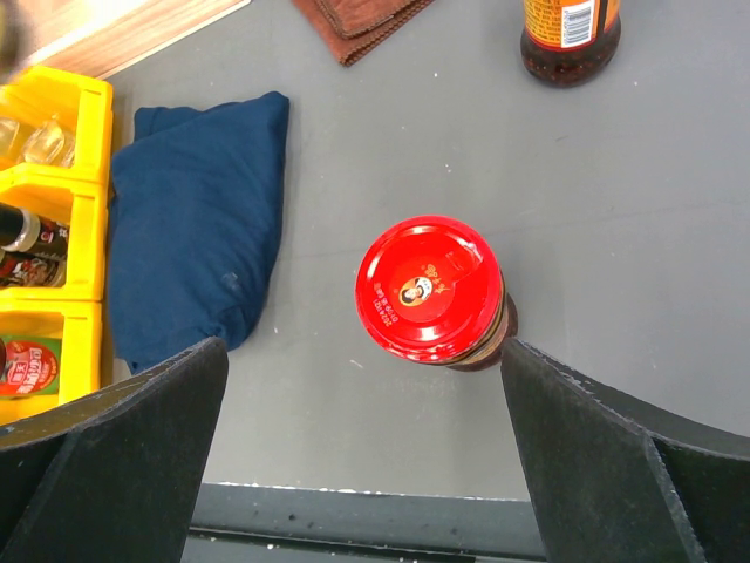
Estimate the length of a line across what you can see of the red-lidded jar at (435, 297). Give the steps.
Real size: about 6.4 cm
Endpoints: (364, 325), (501, 272)
Size in pixels = sqrt((501 - 364)^2 + (325 - 272)^2) = 147 px
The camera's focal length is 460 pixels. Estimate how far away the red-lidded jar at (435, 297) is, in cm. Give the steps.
Depth = focal length * real size / size in pixels = 460 * 6.4 / 147 = 20.0 cm
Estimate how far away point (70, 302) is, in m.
0.412
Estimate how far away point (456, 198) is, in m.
0.350
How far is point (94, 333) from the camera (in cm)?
41.5
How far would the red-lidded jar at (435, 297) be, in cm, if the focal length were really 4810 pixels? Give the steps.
Depth = focal length * real size / size in pixels = 4810 * 6.4 / 147 = 209.4 cm
